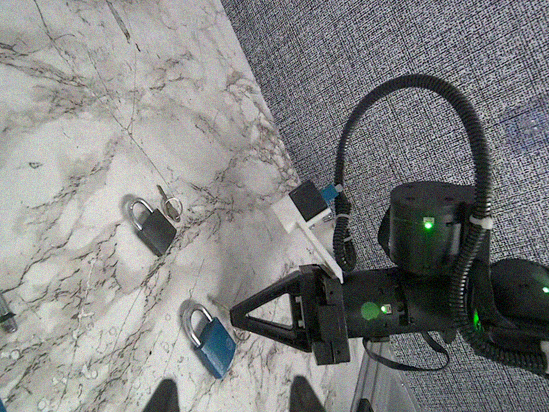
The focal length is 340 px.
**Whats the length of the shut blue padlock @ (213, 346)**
About 65 mm

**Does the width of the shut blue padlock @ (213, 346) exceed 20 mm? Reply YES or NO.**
YES

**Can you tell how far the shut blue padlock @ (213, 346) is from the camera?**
About 302 mm

